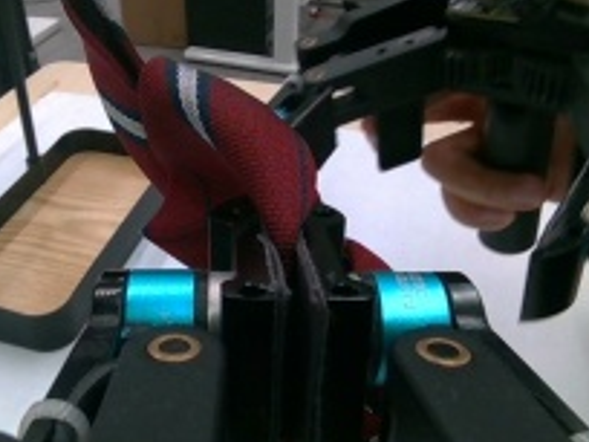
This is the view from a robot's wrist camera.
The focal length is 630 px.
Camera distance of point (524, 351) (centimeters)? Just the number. 37.2
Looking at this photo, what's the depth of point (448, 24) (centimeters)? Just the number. 21.2
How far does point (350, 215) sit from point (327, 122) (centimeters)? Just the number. 26.0
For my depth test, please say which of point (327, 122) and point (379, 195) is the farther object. point (379, 195)
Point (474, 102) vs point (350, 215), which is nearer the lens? point (474, 102)
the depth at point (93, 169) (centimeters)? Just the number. 48.2
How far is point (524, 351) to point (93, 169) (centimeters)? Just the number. 32.8
